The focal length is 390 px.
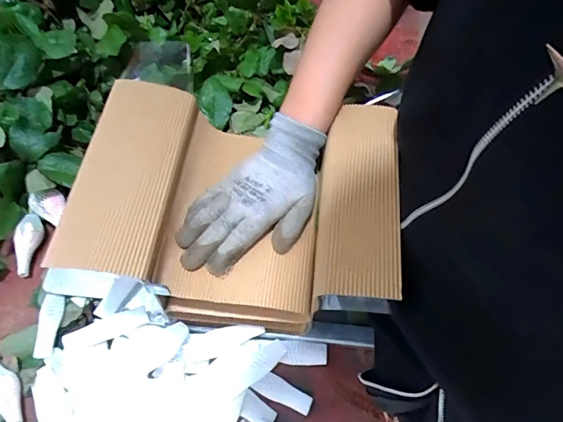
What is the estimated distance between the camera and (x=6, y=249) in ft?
1.666

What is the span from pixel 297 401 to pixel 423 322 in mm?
180

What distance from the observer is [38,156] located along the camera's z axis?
0.508 metres

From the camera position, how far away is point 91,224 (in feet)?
1.054

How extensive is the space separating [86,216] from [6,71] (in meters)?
0.319

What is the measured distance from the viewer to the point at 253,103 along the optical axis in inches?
20.47

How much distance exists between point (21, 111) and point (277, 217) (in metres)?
0.380

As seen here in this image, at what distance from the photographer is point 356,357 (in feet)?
1.493

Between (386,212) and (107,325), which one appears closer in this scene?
(386,212)

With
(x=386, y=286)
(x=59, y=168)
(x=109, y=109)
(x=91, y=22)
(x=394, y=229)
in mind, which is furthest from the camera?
(x=91, y=22)

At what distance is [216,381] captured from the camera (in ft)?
1.349

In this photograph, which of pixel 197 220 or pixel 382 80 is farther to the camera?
pixel 382 80

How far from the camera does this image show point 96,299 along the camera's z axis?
472 millimetres

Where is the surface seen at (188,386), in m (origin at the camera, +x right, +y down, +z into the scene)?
(-0.100, 0.187, 0.416)

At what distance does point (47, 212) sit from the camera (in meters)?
0.495

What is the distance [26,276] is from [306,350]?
36.0cm

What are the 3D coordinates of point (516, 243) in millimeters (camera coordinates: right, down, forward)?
(178, 24, 293)

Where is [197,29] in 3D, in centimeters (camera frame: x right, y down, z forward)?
(-15.0, -32.6, 70.0)

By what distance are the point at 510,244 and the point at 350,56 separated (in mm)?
224

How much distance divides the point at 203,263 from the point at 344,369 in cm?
21.0

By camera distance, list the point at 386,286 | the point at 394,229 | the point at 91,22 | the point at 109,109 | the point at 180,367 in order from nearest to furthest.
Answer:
1. the point at 386,286
2. the point at 394,229
3. the point at 109,109
4. the point at 180,367
5. the point at 91,22

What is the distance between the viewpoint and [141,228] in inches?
13.24

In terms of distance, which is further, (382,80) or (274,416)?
(382,80)
